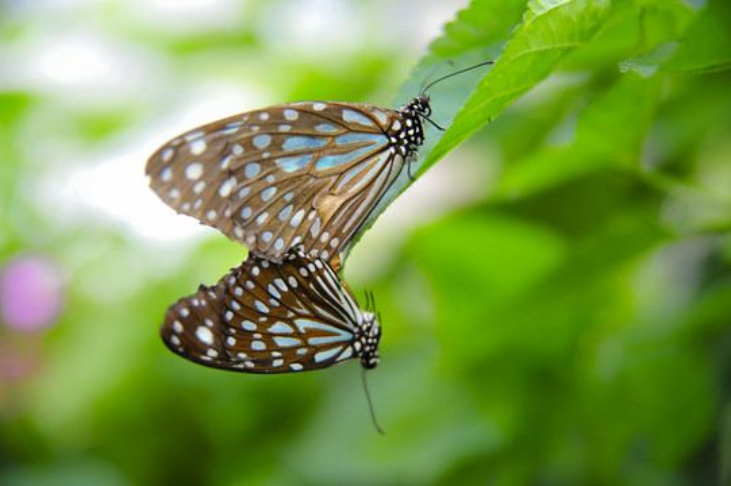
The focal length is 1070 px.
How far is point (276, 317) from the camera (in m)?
0.195
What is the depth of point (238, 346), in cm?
19.2
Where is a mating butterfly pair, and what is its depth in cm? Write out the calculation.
Position in the image: (283, 230)
Edge pixels: (237, 370), (326, 103)
Apparent size = √((326 − 237)² + (370 − 103)²) = 281 px
Actual size ≈ 5.0 cm
Distance = focal length × actual size ÷ apparent size = 1070 × 5.0 ÷ 281 = 19.0 cm
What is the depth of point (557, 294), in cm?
23.2
